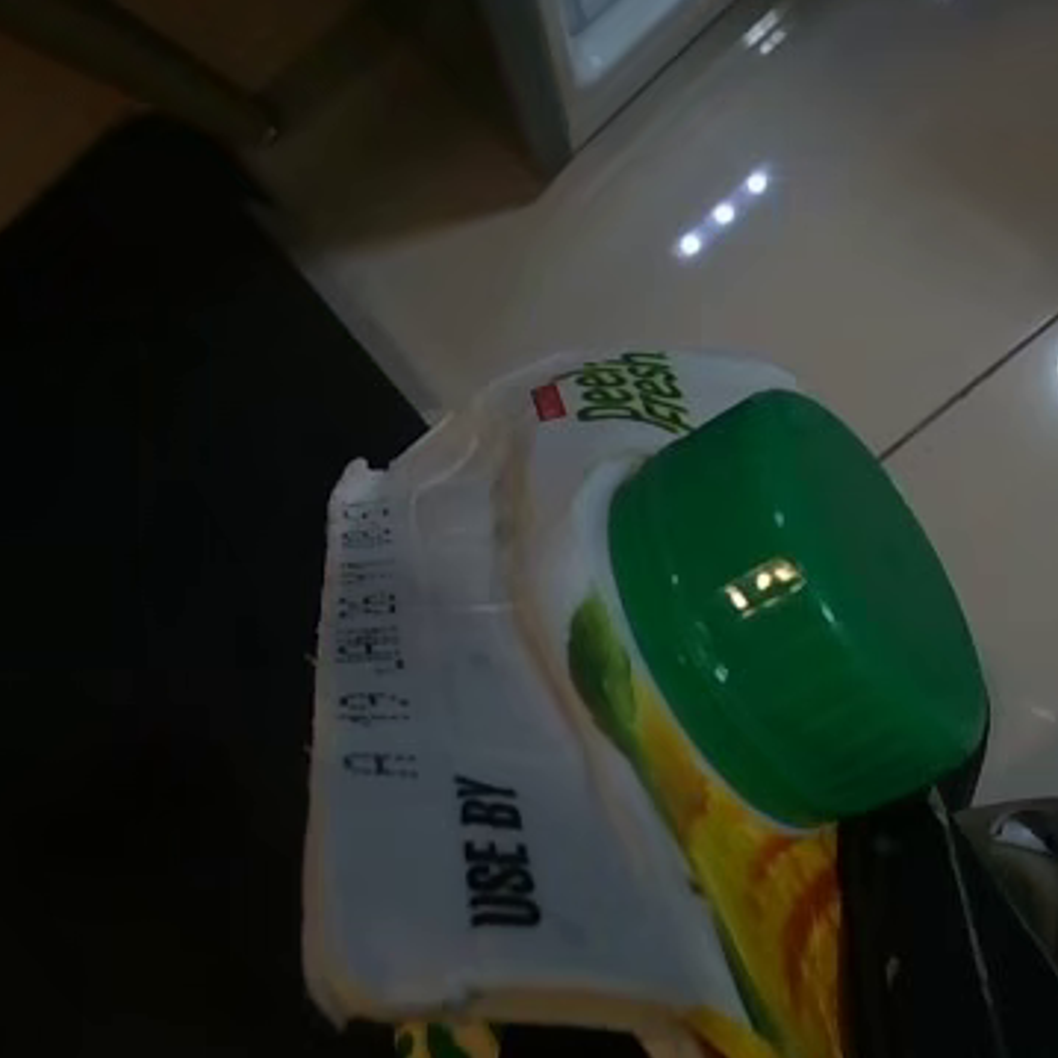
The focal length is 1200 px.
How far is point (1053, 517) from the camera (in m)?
0.67
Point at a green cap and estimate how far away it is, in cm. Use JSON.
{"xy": [791, 608], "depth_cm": 6.8}
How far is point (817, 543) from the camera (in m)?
0.07
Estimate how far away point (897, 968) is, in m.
0.07
